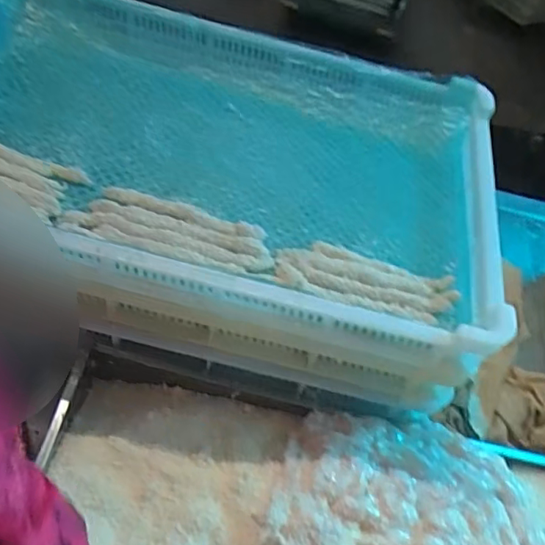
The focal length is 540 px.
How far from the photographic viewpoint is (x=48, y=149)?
570 millimetres

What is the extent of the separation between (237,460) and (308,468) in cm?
7.0

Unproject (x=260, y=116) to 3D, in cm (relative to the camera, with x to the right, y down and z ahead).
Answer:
(-1.6, -18.4, 67.7)

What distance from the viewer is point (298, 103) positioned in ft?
2.281

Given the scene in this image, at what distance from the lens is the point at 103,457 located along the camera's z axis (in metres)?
0.491

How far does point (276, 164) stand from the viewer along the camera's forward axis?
62.7 centimetres

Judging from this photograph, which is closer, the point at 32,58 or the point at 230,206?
the point at 230,206

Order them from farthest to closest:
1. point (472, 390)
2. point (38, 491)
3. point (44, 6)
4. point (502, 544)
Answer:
point (44, 6), point (472, 390), point (502, 544), point (38, 491)

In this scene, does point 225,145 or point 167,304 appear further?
point 225,145

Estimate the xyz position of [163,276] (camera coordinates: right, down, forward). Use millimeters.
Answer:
(-95, 4, 471)

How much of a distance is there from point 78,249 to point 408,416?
0.357 meters

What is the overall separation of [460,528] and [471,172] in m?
0.382

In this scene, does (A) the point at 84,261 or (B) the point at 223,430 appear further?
(B) the point at 223,430

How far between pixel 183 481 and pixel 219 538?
0.207 feet

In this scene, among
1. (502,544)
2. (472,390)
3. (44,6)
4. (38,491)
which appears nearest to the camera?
(38,491)

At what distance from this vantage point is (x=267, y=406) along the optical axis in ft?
1.850

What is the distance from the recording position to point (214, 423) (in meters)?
0.540

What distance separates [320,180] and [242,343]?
0.212 metres

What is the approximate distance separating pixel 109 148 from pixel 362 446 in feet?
1.312

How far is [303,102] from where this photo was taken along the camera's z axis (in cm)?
69.7

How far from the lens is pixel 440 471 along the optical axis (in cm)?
50.5

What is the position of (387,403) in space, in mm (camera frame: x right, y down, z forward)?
(114, 132, 536)

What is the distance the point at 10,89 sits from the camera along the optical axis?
622 mm
